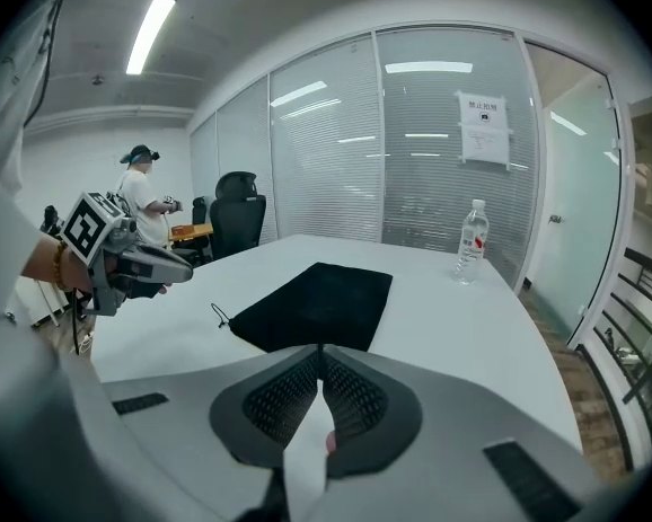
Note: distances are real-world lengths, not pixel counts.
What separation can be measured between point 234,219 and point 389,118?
1.218 metres

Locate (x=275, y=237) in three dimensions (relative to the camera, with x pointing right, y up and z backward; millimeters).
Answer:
(-548, 261, -1809)

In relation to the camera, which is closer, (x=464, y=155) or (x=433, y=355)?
(x=433, y=355)

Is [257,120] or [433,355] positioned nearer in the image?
[433,355]

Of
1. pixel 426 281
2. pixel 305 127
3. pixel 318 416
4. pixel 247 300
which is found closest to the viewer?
pixel 318 416

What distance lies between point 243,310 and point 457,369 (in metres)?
0.395

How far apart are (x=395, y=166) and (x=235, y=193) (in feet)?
3.431

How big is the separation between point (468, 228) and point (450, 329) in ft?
0.882

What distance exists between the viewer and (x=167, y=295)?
1.191ft

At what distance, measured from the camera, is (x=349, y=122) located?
1074 millimetres

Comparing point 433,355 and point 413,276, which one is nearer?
point 433,355

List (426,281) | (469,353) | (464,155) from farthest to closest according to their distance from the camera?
(464,155), (426,281), (469,353)

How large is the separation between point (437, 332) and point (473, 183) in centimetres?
112.4

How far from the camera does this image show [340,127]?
112.0 centimetres

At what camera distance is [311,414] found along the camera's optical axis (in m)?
0.151

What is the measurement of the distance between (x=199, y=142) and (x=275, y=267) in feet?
10.331

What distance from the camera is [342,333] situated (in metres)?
0.263

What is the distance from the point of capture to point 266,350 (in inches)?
9.20

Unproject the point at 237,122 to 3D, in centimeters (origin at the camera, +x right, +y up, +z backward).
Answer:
(-104.6, 166.6, -156.6)

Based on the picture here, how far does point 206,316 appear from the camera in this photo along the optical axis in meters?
0.304

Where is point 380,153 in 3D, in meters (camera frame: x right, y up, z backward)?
(0.386, 0.754, -1.060)

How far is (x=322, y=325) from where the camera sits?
284 mm

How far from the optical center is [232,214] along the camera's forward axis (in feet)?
2.883
